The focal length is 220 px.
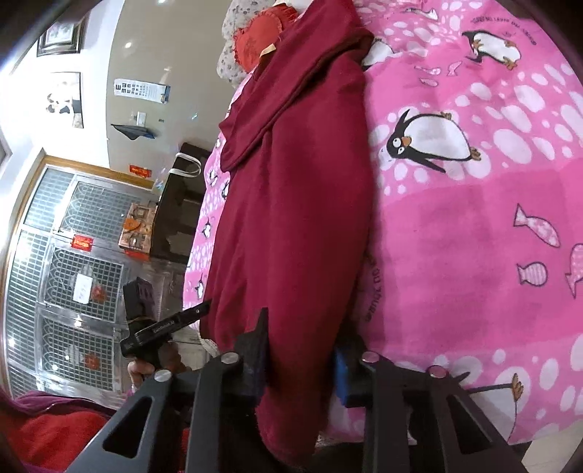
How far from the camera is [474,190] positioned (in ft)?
0.232

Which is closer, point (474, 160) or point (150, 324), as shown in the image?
point (474, 160)

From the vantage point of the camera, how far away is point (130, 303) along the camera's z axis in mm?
266

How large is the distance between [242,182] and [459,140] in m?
0.316

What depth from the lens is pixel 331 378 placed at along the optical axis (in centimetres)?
9.5

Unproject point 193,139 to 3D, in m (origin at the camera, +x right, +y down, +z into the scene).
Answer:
(-0.893, -1.071, 1.664)

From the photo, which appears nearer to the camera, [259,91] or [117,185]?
[259,91]

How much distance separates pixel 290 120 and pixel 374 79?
102 mm

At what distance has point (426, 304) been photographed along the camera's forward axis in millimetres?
81

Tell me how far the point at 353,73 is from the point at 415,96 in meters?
0.076

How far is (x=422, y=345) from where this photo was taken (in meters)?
0.077

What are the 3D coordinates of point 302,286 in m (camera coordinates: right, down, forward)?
(0.004, 0.013, 0.104)

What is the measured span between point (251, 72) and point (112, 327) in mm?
2507

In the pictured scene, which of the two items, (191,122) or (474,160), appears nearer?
(474,160)

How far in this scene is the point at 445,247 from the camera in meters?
0.078

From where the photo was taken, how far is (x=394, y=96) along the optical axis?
11.3 centimetres

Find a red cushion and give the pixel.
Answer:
(255, 36)

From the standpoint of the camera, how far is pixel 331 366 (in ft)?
0.306

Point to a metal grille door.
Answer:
(73,255)
